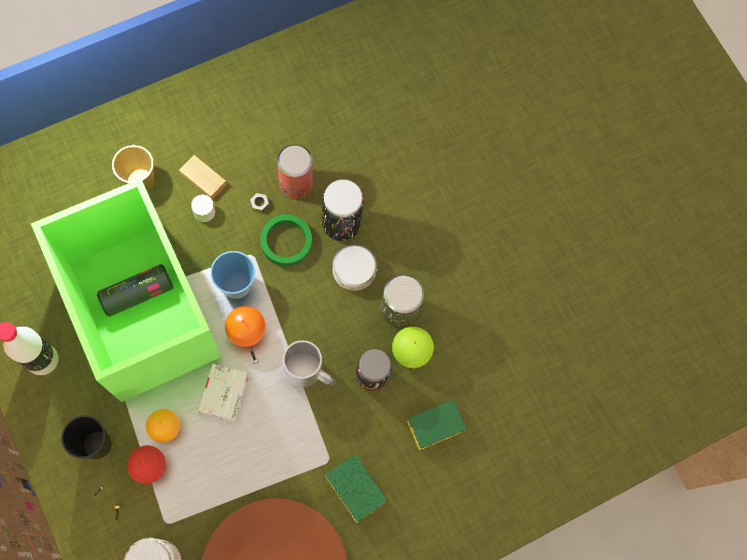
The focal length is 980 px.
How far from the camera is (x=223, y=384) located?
5.942 ft

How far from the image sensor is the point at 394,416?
6.035ft

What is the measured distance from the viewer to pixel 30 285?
1.869 meters

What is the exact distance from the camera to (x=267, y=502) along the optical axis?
5.788 ft

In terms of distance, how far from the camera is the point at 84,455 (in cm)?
175.2

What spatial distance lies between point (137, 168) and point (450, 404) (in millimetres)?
768

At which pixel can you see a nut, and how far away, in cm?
[256, 199], 193.5 cm

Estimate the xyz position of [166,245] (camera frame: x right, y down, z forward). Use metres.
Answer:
(-0.354, -0.060, 1.678)

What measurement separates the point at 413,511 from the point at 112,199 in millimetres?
777

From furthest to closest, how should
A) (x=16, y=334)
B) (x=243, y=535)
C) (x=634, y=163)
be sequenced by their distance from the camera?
(x=634, y=163)
(x=243, y=535)
(x=16, y=334)

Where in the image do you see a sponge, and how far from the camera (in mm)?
(356, 488), 1767 mm

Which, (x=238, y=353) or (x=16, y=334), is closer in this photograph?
(x=16, y=334)

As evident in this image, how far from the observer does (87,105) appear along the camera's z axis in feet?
6.424

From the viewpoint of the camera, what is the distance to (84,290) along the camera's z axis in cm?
186.9

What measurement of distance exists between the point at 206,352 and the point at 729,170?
1125 millimetres

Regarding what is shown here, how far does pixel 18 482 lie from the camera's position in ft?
7.615

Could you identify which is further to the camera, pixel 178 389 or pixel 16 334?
pixel 178 389

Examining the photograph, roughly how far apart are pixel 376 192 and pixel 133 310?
0.528m

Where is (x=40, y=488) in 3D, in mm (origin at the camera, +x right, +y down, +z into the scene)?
(-599, 376, 1765)
